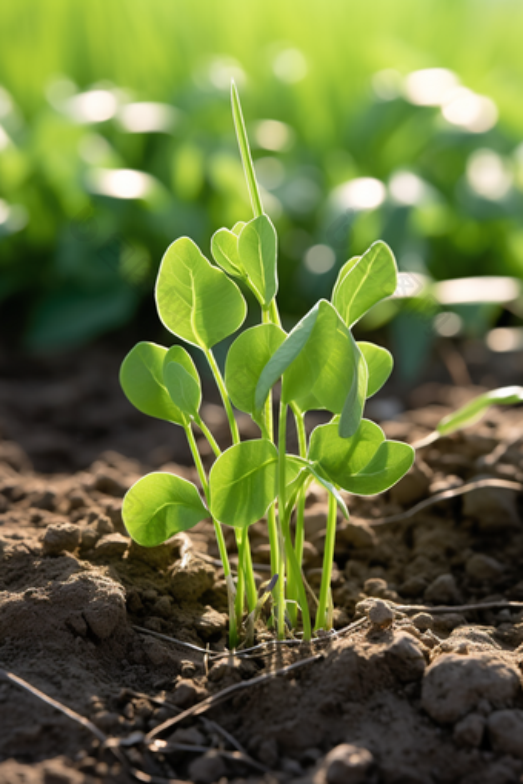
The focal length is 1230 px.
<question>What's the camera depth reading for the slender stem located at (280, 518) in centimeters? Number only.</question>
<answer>32</answer>
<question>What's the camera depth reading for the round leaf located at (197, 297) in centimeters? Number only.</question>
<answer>32</answer>
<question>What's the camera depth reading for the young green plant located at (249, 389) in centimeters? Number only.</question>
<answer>31</answer>
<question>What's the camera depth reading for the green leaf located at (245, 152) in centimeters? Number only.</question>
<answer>30</answer>
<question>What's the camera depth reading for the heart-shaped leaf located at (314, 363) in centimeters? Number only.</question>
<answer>30</answer>
